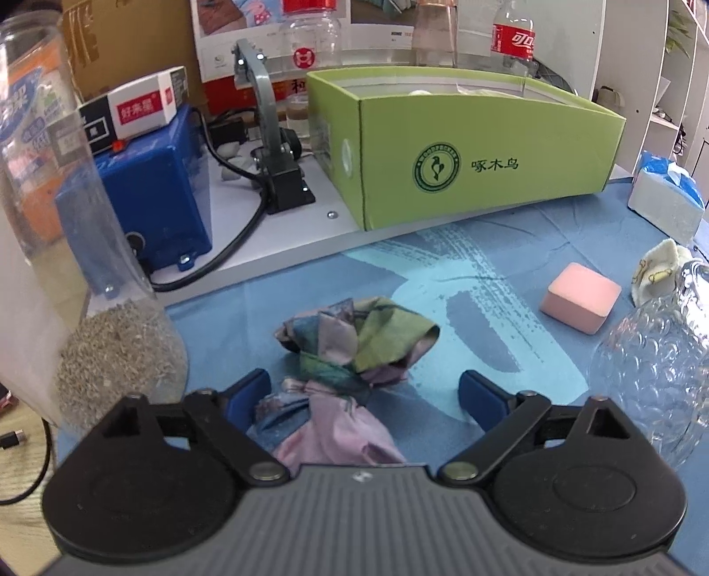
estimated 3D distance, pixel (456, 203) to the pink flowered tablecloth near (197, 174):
Not in view
